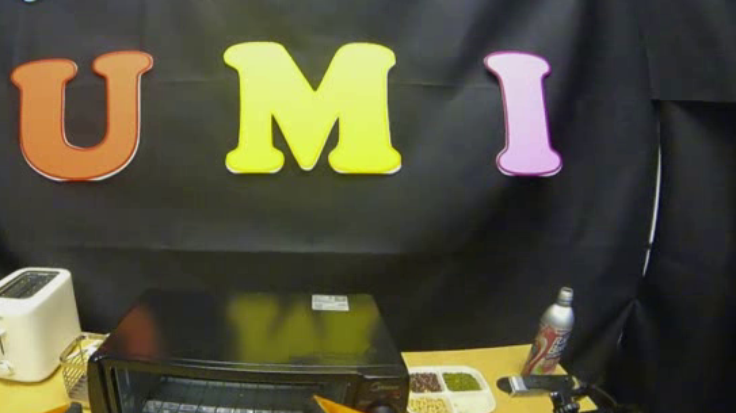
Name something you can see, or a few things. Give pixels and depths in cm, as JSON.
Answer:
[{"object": "black electric oven", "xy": [244, 367], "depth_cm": 35.4}, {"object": "white toaster", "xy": [23, 324], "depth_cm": 43.2}]

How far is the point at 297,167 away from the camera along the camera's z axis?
2.507 ft

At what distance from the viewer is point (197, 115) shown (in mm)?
715

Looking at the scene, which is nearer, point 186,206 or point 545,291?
point 186,206

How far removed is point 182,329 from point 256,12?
0.64 metres

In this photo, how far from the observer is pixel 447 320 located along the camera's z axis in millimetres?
847

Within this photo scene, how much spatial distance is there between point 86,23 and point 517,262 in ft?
3.31

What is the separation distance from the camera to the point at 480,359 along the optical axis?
2.339 feet

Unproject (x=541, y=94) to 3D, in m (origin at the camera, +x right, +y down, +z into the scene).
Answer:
(0.384, -0.257, 0.835)

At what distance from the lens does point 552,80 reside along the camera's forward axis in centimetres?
83.6

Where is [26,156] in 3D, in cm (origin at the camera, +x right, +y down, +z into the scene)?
(-63.9, -12.5, 63.5)

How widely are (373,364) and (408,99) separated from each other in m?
0.58

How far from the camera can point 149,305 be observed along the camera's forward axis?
1.531 ft

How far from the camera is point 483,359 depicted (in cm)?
71.5

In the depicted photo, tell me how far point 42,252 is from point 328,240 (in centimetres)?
56.1

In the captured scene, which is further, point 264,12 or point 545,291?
point 545,291

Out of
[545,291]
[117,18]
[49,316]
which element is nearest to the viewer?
[49,316]

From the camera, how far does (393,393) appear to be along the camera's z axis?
1.226 feet
